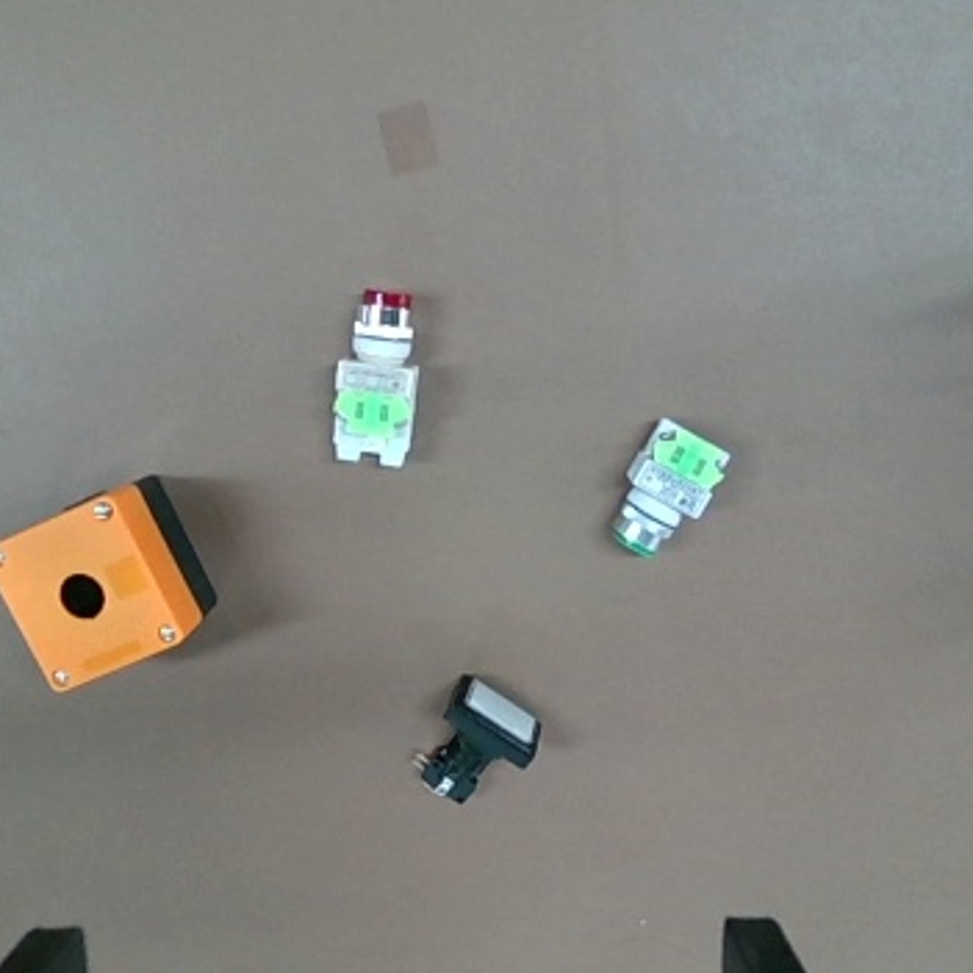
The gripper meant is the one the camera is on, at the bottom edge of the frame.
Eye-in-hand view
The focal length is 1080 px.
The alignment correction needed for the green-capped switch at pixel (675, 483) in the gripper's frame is 10.3 cm to the right and 5.9 cm up.
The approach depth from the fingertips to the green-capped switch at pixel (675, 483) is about 35.6 cm.
